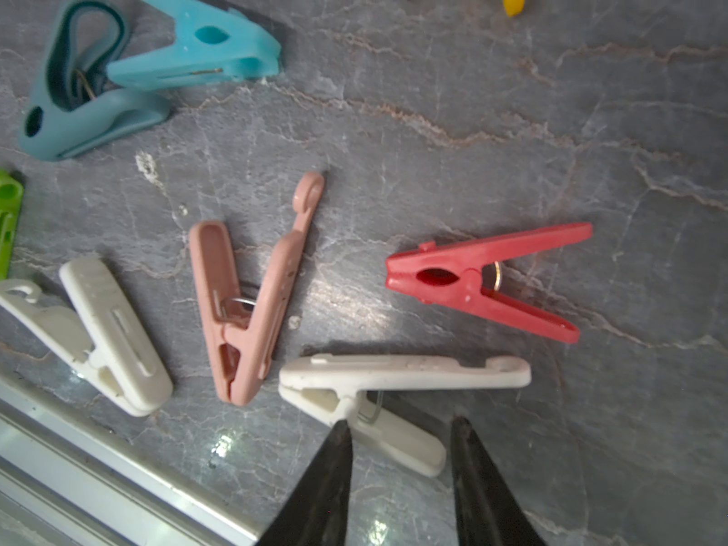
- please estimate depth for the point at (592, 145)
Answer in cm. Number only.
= 7.7
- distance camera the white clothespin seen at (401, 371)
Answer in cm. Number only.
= 9.5
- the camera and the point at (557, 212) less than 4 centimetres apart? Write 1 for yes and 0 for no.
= 0
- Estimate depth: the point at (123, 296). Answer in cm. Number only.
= 13.0
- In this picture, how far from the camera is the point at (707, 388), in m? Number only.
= 0.078
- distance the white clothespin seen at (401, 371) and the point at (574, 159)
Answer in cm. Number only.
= 7.6
